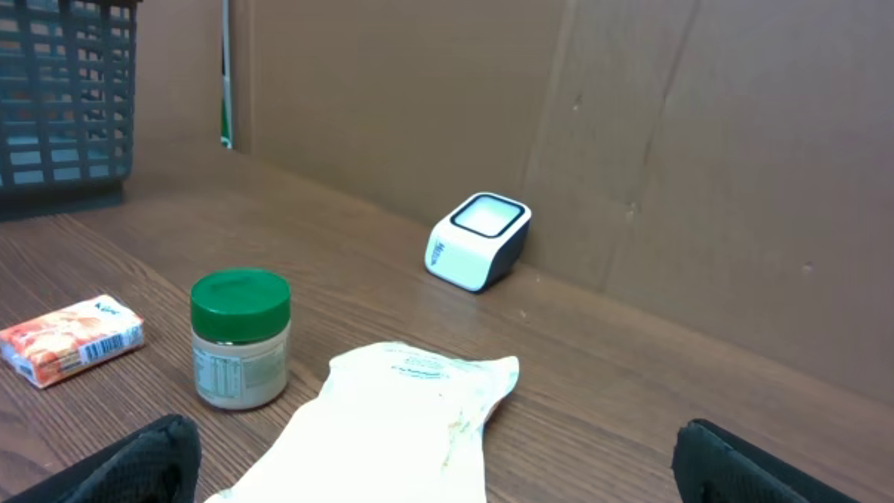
Operator: Suppose someone nudged the green lid at x=239, y=296 farther from the gripper. In the camera's view, would it shift left or right? Answer in JSON.
Robot: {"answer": "left"}
Operator: If this photo were mirrored horizontally, which would appear on the left, the green lid at x=239, y=296 or the orange Kleenex tissue pack at x=77, y=336? Answer in JSON.
Robot: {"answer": "the green lid"}
Operator: Should the camera pan right to bring the orange Kleenex tissue pack at x=77, y=336 to the centre of the shot? Answer in JSON.
Robot: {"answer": "no"}
